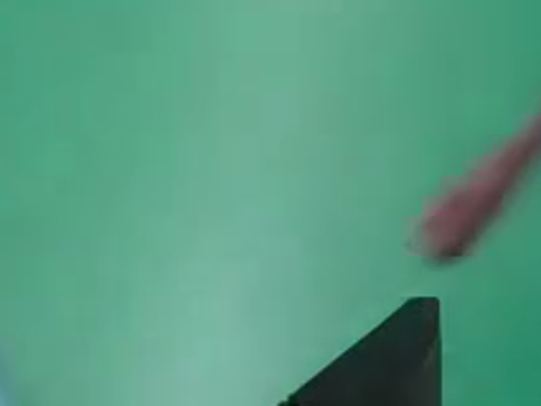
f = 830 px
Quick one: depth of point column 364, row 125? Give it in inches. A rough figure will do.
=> 9 inches
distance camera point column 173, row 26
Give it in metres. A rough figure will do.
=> 0.25 metres
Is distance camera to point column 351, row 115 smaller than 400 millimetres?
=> Yes
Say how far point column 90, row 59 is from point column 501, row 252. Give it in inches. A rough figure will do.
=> 5 inches
